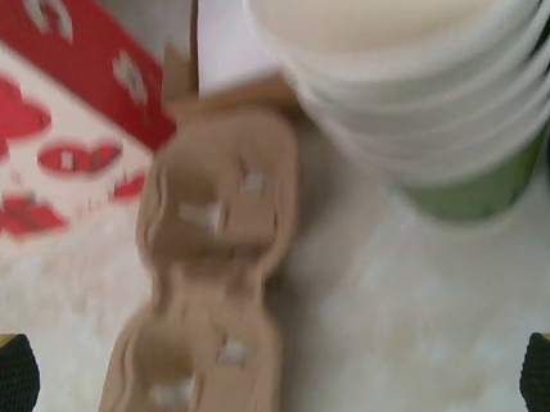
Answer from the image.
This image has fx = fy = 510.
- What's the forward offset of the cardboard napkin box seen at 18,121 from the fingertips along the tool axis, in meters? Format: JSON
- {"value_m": 0.195}
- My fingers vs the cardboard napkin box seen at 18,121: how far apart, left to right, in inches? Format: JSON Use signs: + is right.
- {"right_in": -5.7}
